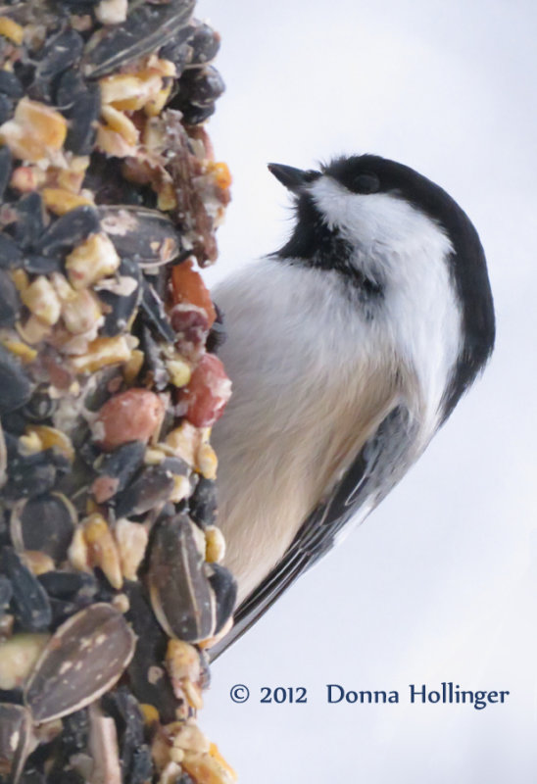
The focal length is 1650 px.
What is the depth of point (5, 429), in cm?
20.9
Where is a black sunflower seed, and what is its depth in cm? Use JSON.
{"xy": [148, 655], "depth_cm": 21.6}
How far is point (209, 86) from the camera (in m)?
0.230
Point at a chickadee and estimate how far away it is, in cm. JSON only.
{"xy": [342, 363], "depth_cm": 28.4}
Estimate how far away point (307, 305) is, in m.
0.282
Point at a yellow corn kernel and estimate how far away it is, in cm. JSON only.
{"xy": [103, 549], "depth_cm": 21.1}
